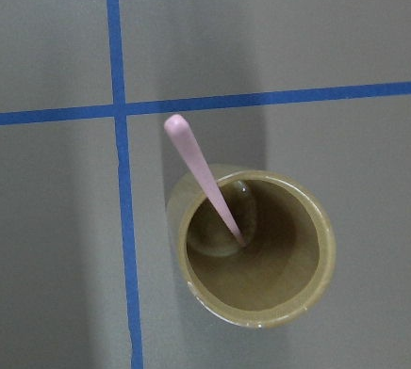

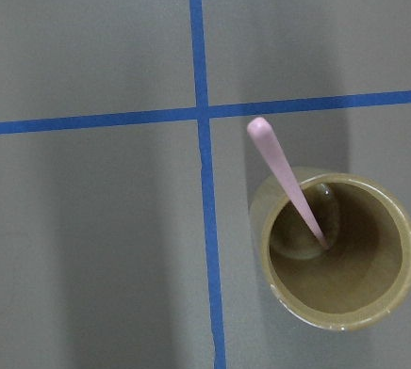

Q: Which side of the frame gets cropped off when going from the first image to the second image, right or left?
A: Right
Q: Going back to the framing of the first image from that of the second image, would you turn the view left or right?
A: Right
